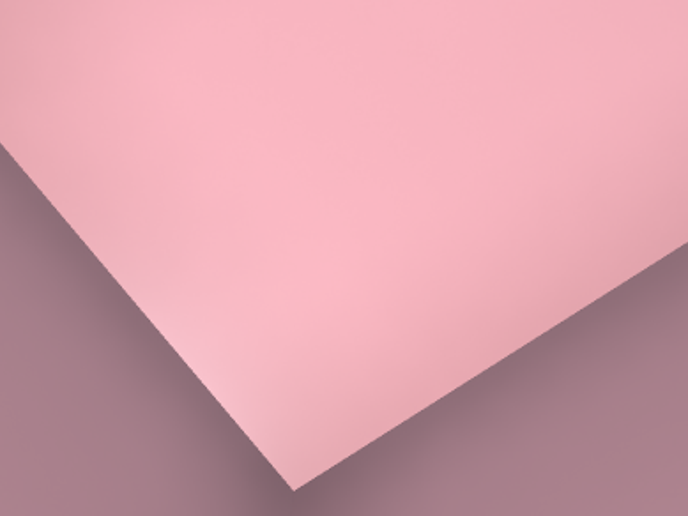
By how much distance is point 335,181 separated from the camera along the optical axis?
0.17 m

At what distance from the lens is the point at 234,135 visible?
169mm

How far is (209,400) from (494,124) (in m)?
0.09

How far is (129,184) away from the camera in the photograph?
6.76 inches

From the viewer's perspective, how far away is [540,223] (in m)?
0.17

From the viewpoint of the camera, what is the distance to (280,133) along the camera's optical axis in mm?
168

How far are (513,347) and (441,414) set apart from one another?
22 mm

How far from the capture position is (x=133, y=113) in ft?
0.55

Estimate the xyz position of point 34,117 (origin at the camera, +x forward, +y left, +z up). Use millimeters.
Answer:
(168, 63, 28)

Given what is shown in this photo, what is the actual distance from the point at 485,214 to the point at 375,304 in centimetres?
3.1

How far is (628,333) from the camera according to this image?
15.8cm

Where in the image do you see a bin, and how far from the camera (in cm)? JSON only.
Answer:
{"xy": [361, 241], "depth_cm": 17.5}

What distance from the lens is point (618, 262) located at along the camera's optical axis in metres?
0.17

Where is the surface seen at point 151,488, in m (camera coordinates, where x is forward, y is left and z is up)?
(0.140, 0.033, -0.040)

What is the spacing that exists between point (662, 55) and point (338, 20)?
0.07m
